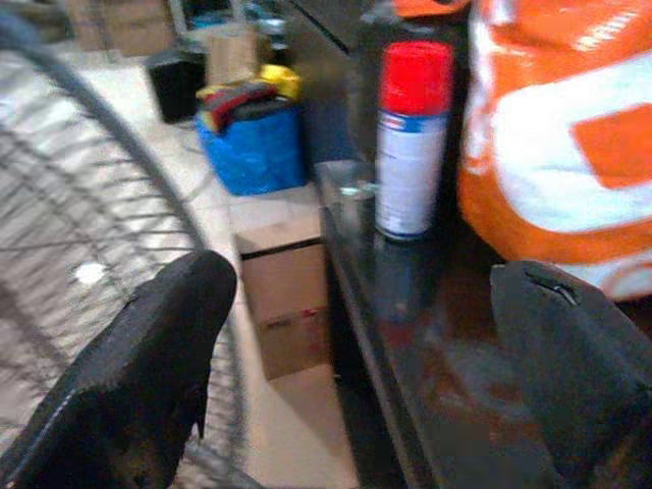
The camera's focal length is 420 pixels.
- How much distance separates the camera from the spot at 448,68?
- 35.2 centimeters
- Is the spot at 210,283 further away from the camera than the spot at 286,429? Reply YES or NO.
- NO
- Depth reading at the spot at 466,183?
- 38.4 centimeters
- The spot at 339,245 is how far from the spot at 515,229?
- 21.9 centimeters
